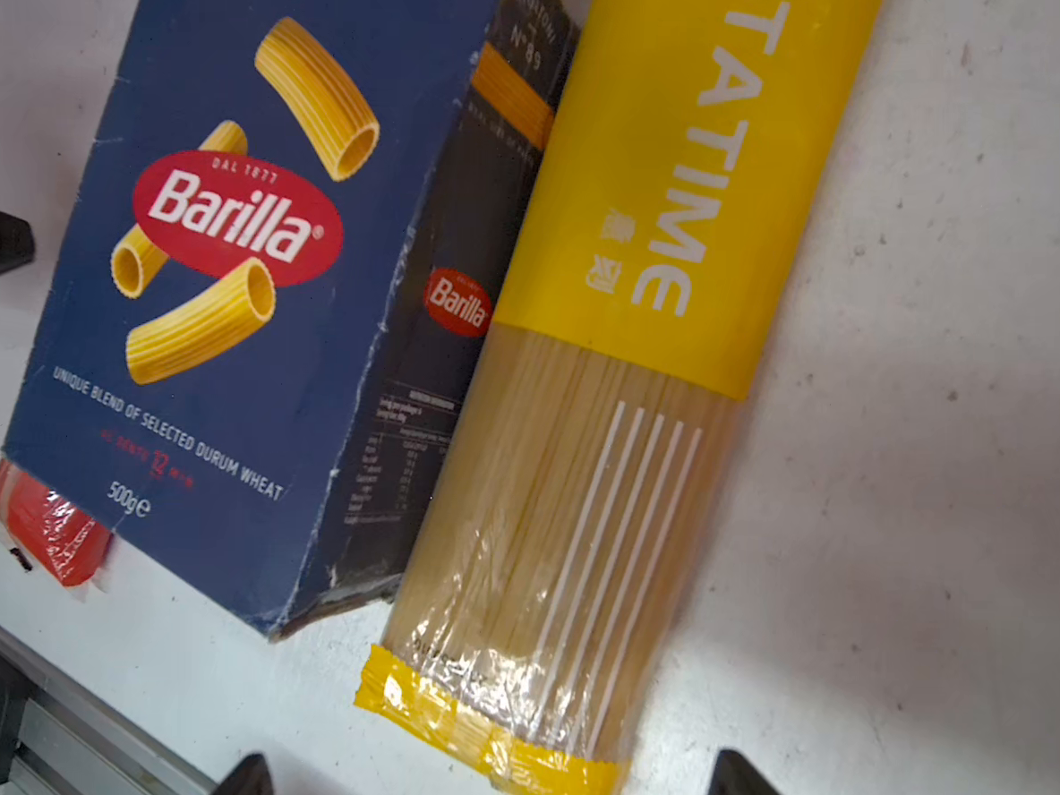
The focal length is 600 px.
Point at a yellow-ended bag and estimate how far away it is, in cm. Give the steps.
Pixel: (632, 373)
Opposite edges: (508, 284), (758, 369)
Size in pixels = √((758 − 508)² + (369 − 284)²) = 264 px
Real size ≈ 7.7 cm
Distance from the camera = focal length × real size ÷ size in pixels = 600 × 7.7 ÷ 264 = 17.5 cm
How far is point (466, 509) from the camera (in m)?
0.187
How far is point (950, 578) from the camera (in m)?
0.158
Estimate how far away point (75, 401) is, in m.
0.201
